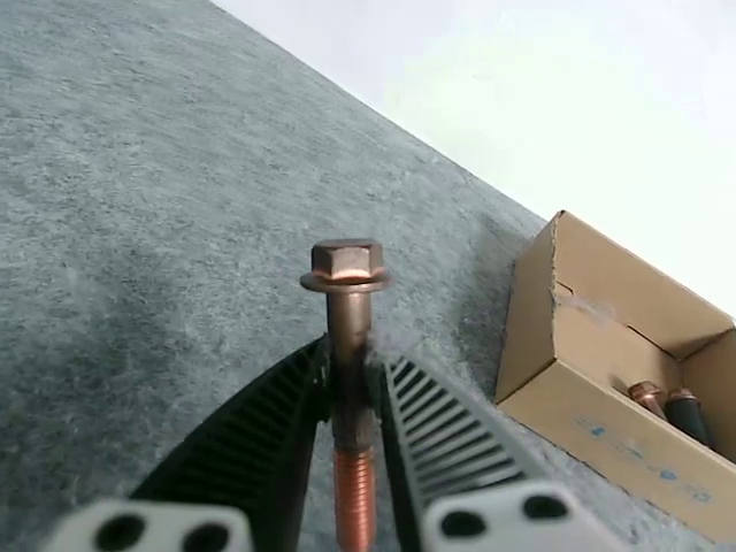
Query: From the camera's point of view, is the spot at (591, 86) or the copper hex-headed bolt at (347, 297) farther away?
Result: spot at (591, 86)
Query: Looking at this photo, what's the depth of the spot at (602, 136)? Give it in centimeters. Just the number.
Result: 41.3
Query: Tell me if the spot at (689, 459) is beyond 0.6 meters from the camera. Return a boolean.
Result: false
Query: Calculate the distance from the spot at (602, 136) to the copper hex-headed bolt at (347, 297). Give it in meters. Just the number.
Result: 0.377
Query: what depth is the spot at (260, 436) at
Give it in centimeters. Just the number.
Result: 9.5
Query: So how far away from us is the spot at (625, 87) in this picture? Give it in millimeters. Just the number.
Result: 393
